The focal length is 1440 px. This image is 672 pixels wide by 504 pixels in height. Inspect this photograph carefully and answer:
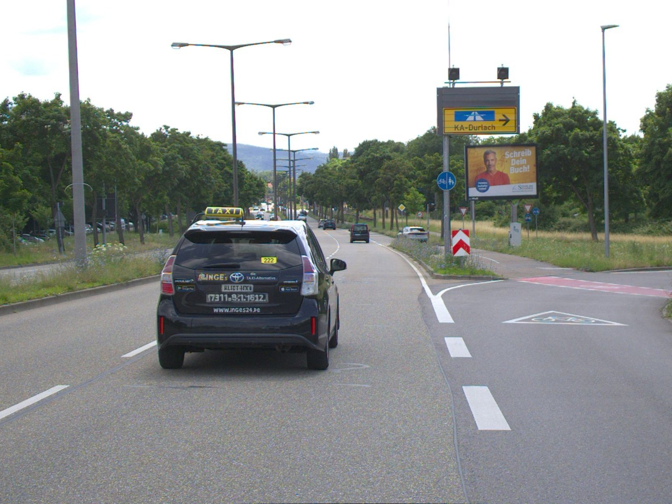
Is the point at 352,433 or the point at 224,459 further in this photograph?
the point at 352,433

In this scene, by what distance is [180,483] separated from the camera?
8269 mm

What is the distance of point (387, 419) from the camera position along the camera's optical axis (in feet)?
36.2

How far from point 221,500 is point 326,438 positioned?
228cm

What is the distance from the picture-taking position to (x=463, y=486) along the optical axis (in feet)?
27.4

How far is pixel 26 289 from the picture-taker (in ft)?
83.7

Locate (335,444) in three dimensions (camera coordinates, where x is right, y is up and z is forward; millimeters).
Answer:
(-2, -1289, 9722)

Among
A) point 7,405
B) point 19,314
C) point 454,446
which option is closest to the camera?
point 454,446

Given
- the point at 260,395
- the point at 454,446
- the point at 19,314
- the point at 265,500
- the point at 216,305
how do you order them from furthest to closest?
1. the point at 19,314
2. the point at 216,305
3. the point at 260,395
4. the point at 454,446
5. the point at 265,500

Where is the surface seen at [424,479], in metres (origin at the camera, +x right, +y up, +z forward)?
(0.53, -1.35, 8.57)

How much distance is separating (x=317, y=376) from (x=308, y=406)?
2216mm

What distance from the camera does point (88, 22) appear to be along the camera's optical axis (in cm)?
3329

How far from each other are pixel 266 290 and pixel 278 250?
42 cm

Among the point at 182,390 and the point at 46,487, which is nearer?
the point at 46,487

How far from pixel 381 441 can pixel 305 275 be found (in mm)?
3901

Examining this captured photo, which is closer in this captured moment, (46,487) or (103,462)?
(46,487)

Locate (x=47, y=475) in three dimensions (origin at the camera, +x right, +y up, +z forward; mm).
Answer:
(-1695, -1306, 8485)

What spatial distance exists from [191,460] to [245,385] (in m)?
4.26

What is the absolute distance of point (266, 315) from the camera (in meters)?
13.6

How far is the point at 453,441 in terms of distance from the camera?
994cm

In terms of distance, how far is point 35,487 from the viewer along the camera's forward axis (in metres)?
8.11

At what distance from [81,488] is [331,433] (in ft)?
8.69

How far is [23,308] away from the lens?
2424cm
